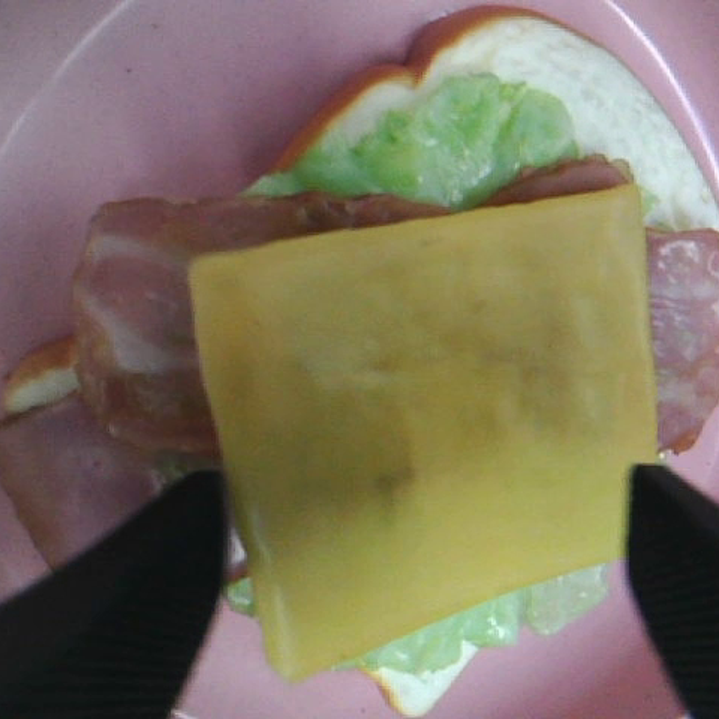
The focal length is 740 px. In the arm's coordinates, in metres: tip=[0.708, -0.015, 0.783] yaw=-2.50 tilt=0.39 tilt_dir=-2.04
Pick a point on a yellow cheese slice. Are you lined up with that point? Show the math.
Yellow cheese slice: at (427, 435)
Going straight down, the gripper lands at: (406, 501)
Error right in the picture: about 0.003 m
Error up in the picture: about 0.011 m
Picture right, in the arm's axes = (cos(yaw), sin(yaw)) = (cos(-2.50), sin(-2.50)) = (-0.801, -0.598)
Picture up, in the arm's axes = (-sin(yaw), cos(yaw)) = (0.598, -0.801)
Move = error right * picture right + error up * picture up = 0.003 * (-0.801, -0.598) + 0.011 * (0.598, -0.801) = (0.004, -0.011) m
Goal = tip + move = (0.708, -0.015) + (0.004, -0.011) = (0.712, -0.026) m
Distance to move = sqrt(0.004^2 + (-0.011)^2) = 0.012 m
Lined up (within 0.02 m)? 0.012 < 0.02, so yes
